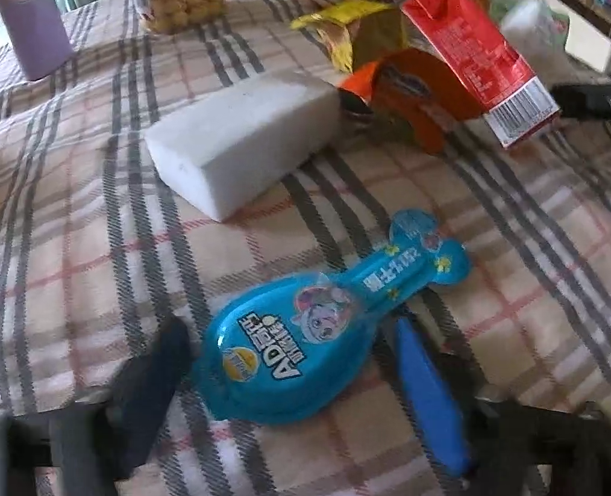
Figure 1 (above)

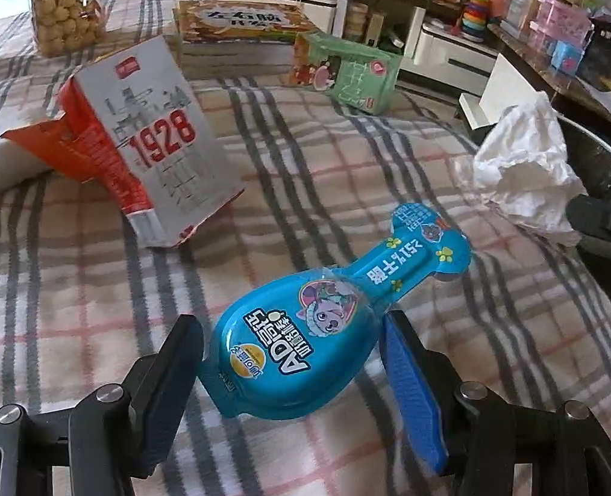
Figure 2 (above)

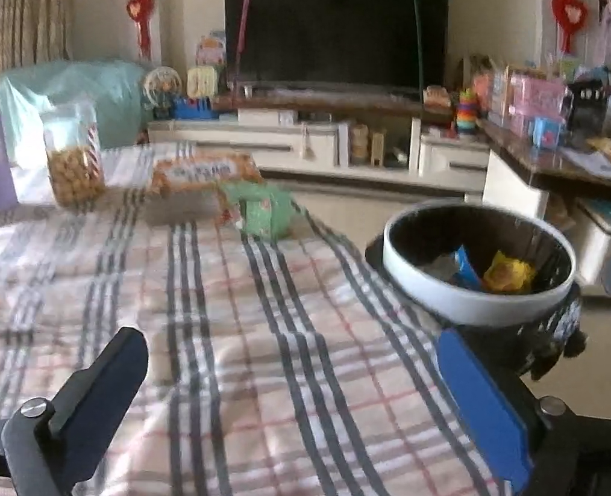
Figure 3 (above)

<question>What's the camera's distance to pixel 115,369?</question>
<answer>8.4 centimetres</answer>
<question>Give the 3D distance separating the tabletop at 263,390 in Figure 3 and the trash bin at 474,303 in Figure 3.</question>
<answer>16.8 centimetres</answer>
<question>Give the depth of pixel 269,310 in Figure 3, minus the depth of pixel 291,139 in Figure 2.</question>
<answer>6.7 centimetres</answer>
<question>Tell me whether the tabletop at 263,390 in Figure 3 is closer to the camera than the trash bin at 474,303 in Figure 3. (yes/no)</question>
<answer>yes</answer>
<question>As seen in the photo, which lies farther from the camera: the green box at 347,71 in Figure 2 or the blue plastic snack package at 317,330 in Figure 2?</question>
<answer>the green box</answer>
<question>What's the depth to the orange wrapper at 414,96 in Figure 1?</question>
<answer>14.9 centimetres</answer>
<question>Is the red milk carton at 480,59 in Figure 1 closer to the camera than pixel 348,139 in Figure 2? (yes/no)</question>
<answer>yes</answer>
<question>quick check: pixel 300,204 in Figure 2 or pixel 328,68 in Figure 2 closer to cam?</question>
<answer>pixel 300,204 in Figure 2</answer>
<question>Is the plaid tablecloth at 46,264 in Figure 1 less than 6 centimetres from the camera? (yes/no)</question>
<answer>no</answer>
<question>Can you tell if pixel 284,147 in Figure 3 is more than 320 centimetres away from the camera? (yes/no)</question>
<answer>no</answer>
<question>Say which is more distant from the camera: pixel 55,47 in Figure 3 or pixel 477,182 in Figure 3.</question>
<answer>pixel 55,47 in Figure 3</answer>
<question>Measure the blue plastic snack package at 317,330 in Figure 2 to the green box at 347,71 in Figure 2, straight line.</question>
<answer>23.1 centimetres</answer>
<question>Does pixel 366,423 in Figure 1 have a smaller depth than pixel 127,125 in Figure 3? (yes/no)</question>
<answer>yes</answer>
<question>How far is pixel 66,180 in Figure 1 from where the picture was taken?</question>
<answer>16.6 centimetres</answer>
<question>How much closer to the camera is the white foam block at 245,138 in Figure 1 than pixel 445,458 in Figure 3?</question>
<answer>4.6 centimetres</answer>
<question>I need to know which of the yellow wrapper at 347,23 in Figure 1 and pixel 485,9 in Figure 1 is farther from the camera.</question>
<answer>pixel 485,9 in Figure 1</answer>
